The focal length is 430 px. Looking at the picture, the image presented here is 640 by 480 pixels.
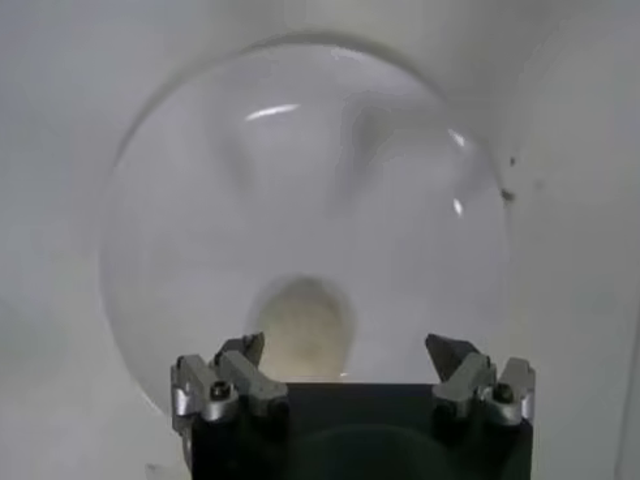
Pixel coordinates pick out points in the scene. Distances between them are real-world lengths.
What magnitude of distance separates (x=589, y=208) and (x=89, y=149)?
0.417 metres

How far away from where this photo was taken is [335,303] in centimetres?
34.8

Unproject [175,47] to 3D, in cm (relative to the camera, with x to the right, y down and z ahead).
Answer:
(-10.9, -14.5, 32.8)

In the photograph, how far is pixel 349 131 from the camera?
336 millimetres

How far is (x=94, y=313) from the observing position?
1.077 feet

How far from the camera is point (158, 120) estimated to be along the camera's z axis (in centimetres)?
30.7

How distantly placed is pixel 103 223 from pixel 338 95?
196 millimetres

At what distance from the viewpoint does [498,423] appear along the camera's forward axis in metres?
0.142

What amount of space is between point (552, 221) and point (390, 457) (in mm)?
320

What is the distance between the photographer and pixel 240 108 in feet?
1.051

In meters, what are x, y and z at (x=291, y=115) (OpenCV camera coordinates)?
(-0.022, -0.094, 0.328)

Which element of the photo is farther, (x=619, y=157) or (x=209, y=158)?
(x=619, y=157)

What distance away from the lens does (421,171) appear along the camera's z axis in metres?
0.349

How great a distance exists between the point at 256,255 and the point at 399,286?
0.120 m

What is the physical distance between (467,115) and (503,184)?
0.218 ft

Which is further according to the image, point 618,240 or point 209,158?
point 618,240

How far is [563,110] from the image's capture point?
0.371 m

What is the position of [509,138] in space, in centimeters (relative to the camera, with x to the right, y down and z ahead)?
(16.1, -8.6, 36.5)

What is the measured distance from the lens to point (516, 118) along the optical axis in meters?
0.366

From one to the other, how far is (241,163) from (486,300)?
23.1 cm

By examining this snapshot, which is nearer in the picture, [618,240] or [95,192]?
[95,192]
